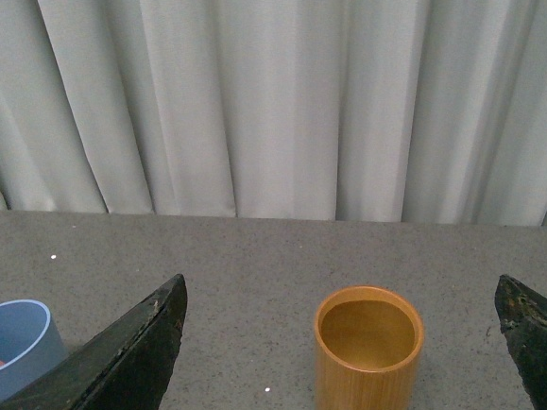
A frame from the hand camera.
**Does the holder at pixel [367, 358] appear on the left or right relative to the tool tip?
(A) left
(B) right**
B

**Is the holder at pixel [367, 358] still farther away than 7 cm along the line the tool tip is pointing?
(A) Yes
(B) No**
A

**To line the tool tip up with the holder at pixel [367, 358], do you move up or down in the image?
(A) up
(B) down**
B

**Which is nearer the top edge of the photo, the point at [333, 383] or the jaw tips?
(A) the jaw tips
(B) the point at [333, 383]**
A

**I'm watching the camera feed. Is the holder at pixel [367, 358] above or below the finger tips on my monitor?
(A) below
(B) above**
A

